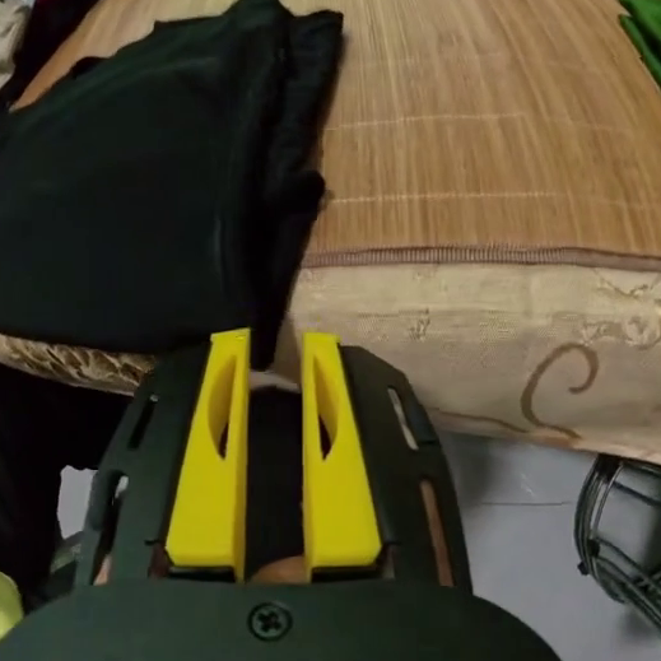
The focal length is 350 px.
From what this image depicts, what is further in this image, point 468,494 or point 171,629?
point 468,494

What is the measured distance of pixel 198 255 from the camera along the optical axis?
0.240 metres

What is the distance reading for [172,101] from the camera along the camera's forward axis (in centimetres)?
26.8

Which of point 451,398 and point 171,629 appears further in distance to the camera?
point 451,398

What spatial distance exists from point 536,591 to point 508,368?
32.06 inches

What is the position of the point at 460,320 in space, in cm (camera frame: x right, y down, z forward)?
(8.0, -0.7, 21.2)

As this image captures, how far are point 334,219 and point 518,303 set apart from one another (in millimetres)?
132

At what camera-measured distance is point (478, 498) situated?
0.720 meters

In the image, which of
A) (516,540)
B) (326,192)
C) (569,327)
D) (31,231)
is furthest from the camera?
(516,540)

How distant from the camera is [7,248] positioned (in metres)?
0.305

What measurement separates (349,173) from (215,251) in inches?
4.34

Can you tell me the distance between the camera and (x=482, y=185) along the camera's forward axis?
0.725ft

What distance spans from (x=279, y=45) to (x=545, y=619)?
3.789ft

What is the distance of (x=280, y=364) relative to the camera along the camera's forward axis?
252 mm

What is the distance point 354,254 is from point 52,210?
32.4 centimetres

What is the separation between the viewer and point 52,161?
0.307 metres

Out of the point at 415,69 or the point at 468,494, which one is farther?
the point at 468,494

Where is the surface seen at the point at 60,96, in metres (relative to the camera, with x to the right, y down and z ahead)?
(-0.369, -0.347, 0.348)

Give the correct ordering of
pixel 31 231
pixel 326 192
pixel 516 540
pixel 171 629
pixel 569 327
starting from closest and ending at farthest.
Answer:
pixel 171 629 → pixel 569 327 → pixel 326 192 → pixel 31 231 → pixel 516 540

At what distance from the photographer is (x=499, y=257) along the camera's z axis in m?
0.209

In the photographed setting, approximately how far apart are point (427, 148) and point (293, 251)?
12.3 centimetres

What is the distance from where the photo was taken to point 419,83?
248 millimetres

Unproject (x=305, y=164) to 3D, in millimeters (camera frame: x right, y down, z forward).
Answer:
(-15, -112, 227)
